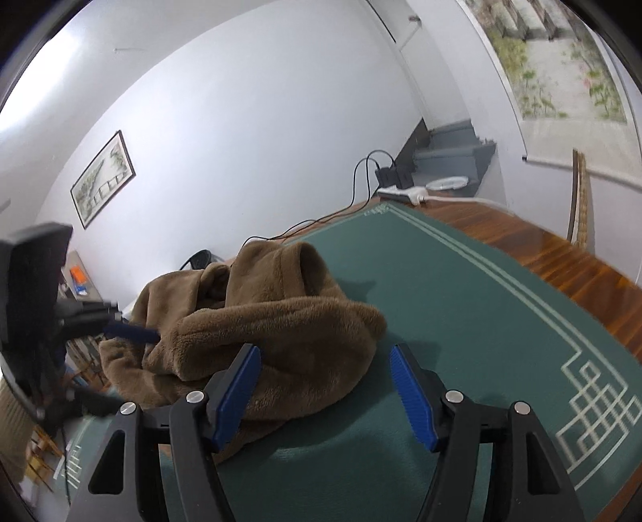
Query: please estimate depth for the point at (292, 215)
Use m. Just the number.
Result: 2.182
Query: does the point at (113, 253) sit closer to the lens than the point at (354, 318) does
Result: No.
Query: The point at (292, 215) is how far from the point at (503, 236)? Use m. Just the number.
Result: 2.052
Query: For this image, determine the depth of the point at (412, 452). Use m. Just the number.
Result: 0.123
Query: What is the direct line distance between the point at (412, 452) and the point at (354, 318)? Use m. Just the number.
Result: 0.101
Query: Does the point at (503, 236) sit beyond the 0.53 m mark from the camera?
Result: No.
